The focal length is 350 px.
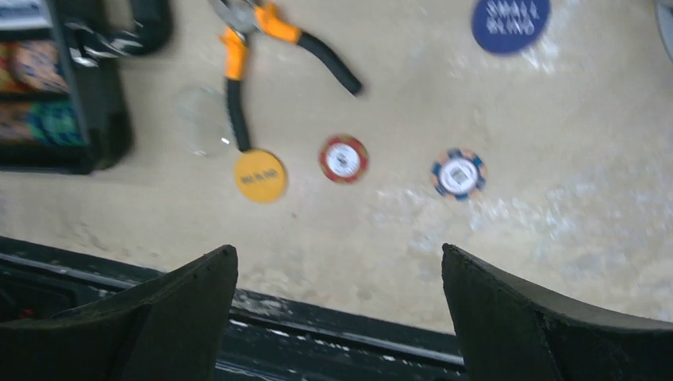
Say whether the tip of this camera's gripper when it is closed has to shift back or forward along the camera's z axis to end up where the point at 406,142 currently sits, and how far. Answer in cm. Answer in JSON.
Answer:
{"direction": "forward", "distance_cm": 11.9}

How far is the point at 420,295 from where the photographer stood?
310 mm

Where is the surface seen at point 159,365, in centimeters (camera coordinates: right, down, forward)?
(-4.5, 4.2, 8.3)

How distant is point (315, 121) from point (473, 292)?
200mm

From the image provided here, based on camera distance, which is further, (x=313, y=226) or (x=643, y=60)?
(x=313, y=226)

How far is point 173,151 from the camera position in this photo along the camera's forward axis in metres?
0.313

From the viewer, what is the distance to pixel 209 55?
27.7cm

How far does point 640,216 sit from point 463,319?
221 millimetres

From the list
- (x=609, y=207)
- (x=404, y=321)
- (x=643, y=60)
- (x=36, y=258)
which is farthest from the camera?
(x=36, y=258)

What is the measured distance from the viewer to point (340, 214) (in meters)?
0.299

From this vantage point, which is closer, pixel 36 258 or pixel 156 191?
pixel 156 191

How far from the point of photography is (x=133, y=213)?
34.7cm

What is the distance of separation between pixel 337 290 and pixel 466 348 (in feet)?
0.717

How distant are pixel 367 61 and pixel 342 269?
18.0cm

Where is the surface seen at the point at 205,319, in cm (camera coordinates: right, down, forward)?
(-4.4, 4.0, 11.1)

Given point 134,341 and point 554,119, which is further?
point 554,119

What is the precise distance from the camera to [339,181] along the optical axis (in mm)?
288

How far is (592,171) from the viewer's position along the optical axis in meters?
0.247

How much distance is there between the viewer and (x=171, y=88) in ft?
0.962

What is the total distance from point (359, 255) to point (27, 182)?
0.362 m

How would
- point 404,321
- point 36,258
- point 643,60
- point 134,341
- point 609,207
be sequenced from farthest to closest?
1. point 36,258
2. point 404,321
3. point 609,207
4. point 643,60
5. point 134,341

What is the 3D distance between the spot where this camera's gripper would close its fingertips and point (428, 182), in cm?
14.9

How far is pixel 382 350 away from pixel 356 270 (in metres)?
0.091

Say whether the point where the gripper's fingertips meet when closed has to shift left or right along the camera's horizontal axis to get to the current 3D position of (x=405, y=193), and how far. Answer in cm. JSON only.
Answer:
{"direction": "right", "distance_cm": 5.3}

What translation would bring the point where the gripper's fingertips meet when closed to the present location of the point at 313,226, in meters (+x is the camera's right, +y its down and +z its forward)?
(-0.025, 0.002, 0.161)

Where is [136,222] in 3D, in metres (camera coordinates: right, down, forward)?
(-0.212, 0.028, 0.350)

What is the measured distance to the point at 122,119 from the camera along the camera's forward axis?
299 millimetres
